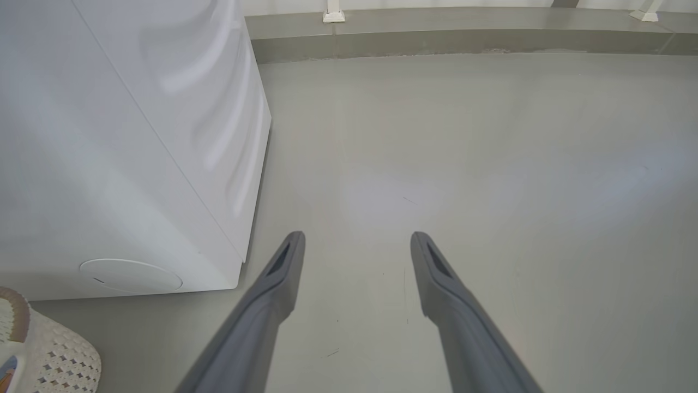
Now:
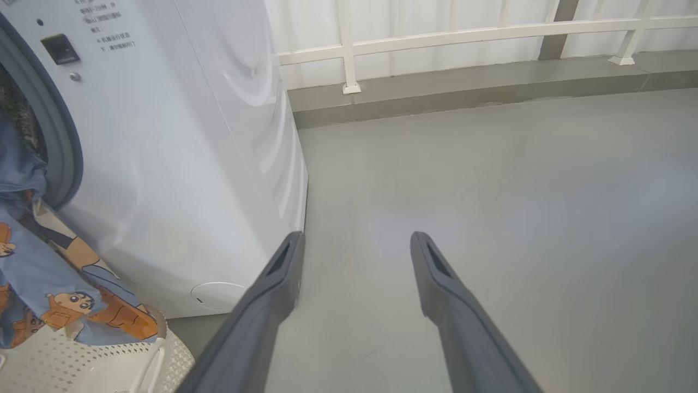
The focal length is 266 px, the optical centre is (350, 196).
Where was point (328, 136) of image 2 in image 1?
[300, 74]
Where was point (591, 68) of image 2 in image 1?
[611, 21]
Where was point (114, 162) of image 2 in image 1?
out of view
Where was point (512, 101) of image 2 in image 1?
[521, 50]
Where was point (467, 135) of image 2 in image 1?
[468, 83]
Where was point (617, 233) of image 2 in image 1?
[640, 212]
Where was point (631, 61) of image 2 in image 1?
[655, 18]
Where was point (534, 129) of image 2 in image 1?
[545, 83]
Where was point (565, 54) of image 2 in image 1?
[581, 5]
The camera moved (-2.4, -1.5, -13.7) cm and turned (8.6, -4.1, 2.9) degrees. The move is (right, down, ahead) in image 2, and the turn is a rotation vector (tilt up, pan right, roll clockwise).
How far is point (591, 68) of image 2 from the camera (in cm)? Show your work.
Same point in image 1: (611, 21)
Lens distortion: too large to triangulate
Estimated depth ≈ 101.3 cm
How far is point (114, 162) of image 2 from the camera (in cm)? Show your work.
Same point in image 1: out of view, so can't triangulate
Estimated depth ≈ 28.0 cm
